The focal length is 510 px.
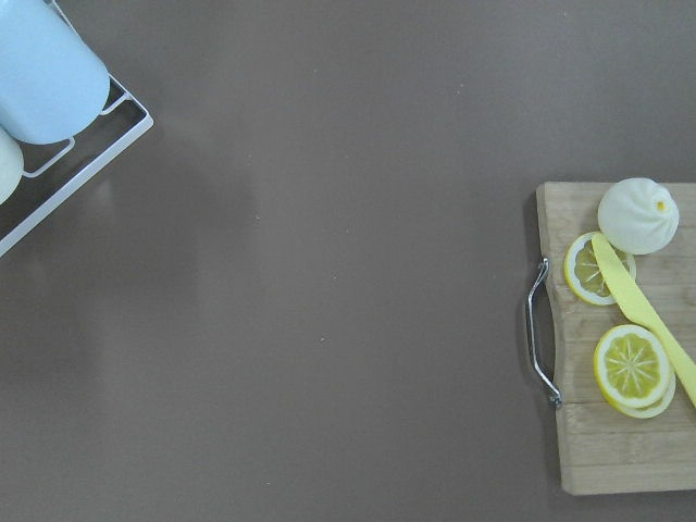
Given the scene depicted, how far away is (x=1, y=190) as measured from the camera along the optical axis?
31.1 centimetres

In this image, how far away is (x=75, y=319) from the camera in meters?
0.377

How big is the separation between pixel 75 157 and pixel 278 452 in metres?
0.276

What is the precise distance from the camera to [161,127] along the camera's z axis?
412mm

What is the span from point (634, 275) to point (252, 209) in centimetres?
30.7

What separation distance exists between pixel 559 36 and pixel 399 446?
1.258 ft

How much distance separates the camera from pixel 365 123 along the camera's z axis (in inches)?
16.77

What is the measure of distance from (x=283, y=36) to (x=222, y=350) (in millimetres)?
270

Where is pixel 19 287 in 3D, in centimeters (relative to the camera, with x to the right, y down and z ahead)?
(-24.7, 1.8, 37.9)

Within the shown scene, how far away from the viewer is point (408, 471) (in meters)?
0.373

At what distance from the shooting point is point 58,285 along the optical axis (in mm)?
381

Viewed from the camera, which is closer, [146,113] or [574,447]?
[574,447]

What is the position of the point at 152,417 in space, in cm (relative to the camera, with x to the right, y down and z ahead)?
(-14.2, 11.1, 36.8)

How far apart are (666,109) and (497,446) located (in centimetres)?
33.2

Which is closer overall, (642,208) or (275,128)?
(642,208)

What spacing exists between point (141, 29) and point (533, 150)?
0.348 m

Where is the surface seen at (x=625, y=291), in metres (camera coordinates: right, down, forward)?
(0.214, 0.022, 0.390)

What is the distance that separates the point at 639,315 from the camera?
0.387 m

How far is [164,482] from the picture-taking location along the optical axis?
36.0 centimetres

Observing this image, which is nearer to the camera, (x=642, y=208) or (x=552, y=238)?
(x=642, y=208)

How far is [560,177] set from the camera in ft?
1.410
